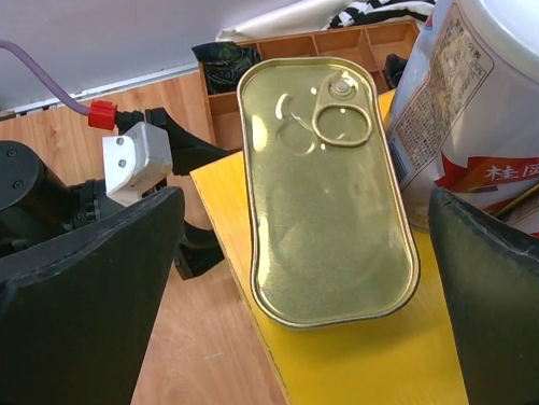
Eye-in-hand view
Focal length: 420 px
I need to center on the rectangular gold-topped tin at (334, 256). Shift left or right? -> right
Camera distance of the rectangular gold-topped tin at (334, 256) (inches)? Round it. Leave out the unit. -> 5
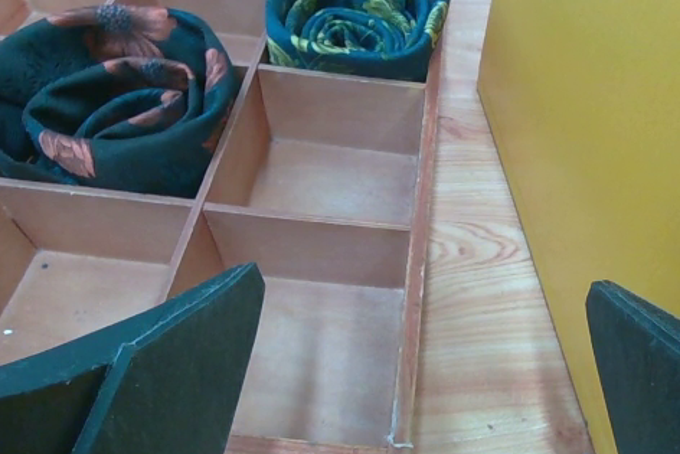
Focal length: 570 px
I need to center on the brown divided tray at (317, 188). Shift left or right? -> left
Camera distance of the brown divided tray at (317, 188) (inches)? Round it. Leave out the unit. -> 11
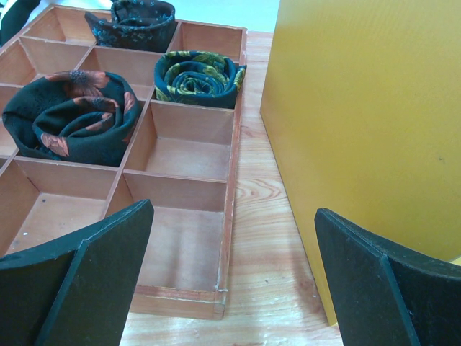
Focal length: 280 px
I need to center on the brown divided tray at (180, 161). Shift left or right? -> left
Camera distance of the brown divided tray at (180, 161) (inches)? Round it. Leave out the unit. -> 11
